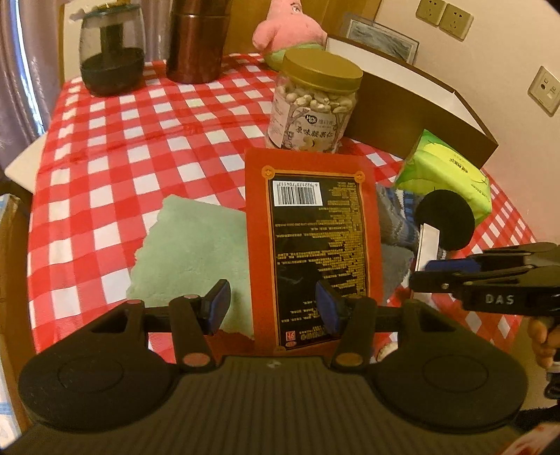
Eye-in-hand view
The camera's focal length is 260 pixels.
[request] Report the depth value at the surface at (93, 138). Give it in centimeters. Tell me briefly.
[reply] 28.8 centimeters or so.
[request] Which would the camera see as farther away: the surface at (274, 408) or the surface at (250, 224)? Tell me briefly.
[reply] The surface at (250, 224) sits farther back.
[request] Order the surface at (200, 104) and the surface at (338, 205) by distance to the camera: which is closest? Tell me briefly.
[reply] That's the surface at (338, 205).
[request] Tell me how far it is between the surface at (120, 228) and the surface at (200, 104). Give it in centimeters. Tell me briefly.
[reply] Best guess: 25.3 centimeters.
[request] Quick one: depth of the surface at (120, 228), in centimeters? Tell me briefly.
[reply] Approximately 22.6 centimeters.
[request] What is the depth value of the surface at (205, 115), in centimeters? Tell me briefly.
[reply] About 36.3 centimeters.
